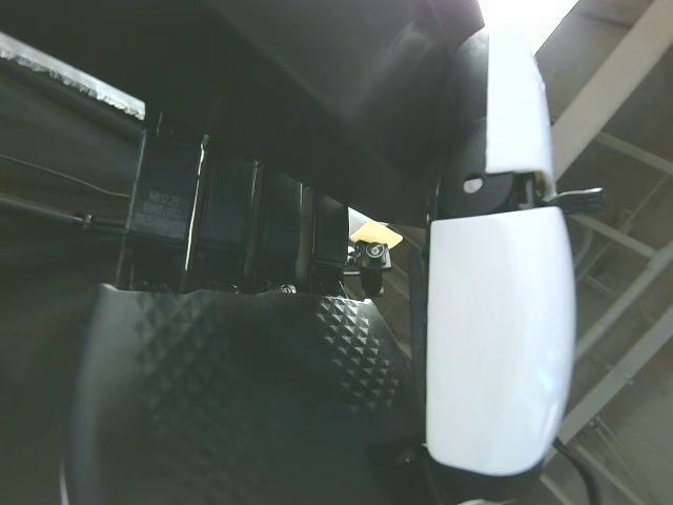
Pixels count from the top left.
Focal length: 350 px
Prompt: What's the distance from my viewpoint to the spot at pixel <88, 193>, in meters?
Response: about 0.518 m

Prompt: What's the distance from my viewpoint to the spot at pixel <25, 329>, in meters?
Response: about 0.426 m

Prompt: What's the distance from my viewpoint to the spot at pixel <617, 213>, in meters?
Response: about 1.980 m

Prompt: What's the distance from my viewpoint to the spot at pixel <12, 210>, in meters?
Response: about 0.438 m

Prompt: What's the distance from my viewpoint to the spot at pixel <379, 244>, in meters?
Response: about 0.431 m

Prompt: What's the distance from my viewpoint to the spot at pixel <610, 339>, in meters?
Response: about 2.118 m

